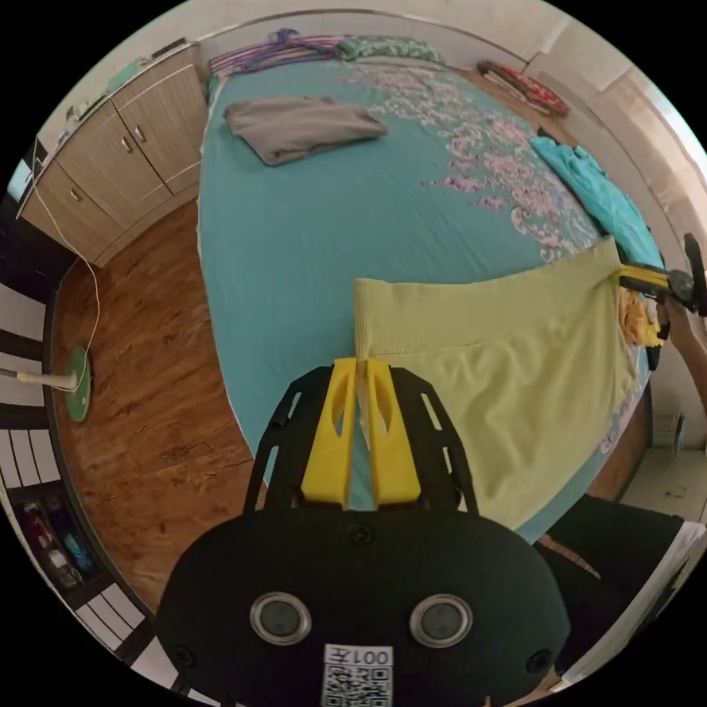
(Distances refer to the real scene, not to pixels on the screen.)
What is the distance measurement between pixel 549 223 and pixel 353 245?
0.385 metres

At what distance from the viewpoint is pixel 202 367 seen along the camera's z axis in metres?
0.665

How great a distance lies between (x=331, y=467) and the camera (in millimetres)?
68

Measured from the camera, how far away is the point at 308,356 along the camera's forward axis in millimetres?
214

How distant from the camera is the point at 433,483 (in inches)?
2.38

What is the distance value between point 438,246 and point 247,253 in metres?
0.227

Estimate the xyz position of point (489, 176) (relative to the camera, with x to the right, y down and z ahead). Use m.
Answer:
(0.238, -0.323, 0.282)

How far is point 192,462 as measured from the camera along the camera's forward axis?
2.012ft

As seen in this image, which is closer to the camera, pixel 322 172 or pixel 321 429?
pixel 321 429

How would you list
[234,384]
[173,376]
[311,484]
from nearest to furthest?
1. [311,484]
2. [234,384]
3. [173,376]

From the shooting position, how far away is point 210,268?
0.756ft

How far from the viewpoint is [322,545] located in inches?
1.66

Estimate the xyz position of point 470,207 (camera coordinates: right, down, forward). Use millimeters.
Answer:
(168, -219, 262)

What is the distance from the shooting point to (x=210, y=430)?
634 mm

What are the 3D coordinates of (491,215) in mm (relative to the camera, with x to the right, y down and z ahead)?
(206, -214, 262)

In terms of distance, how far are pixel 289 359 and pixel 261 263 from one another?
115 mm

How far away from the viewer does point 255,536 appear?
1.69 inches

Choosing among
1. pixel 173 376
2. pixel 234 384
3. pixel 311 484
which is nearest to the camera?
pixel 311 484

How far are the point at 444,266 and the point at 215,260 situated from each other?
10.76 inches

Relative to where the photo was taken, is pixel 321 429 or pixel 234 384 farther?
pixel 234 384

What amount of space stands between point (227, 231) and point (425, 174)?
296mm

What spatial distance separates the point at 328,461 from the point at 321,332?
0.527 ft

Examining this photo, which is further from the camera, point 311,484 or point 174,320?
point 174,320
